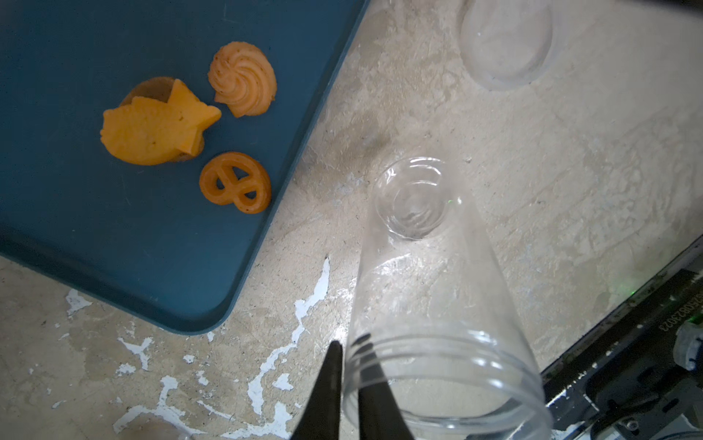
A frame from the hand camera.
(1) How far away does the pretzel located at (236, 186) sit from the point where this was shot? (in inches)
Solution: I'd estimate 6.6 in.
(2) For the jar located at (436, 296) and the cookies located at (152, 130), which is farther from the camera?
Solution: The more distant is the jar.
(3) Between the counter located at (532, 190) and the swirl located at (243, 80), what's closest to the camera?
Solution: I'd say the swirl.
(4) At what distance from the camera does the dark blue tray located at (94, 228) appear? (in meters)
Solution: 0.176 m.
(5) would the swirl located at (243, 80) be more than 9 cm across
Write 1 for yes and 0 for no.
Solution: 0
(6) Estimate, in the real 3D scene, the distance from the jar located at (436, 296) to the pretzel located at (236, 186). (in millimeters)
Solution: It's about 169 mm.
